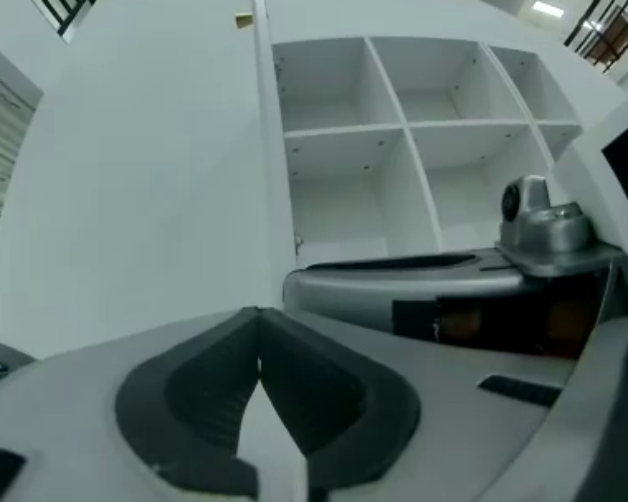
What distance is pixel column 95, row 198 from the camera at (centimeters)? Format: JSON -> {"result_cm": 65.8}
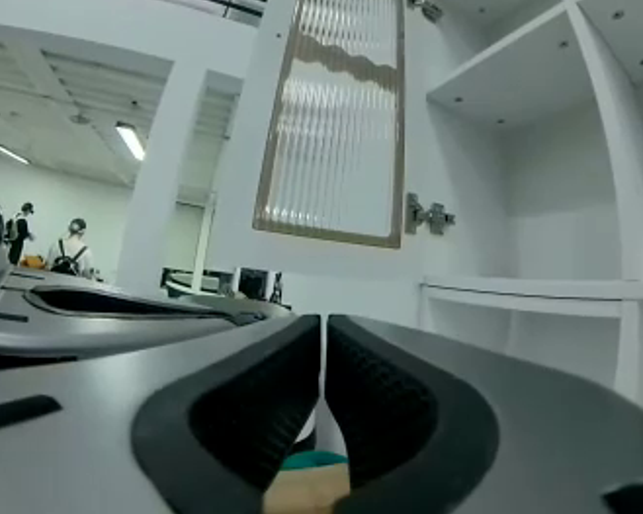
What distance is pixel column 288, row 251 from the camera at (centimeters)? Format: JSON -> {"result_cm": 36.4}
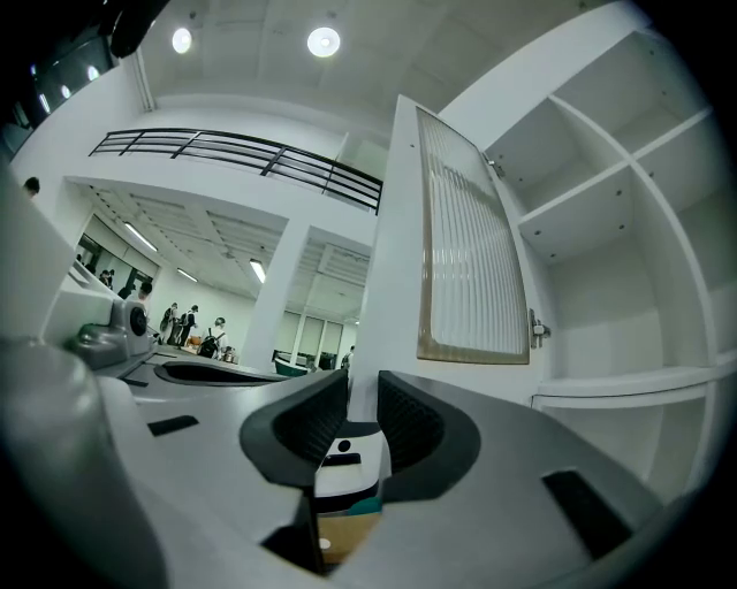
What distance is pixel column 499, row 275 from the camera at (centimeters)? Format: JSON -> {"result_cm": 19.5}
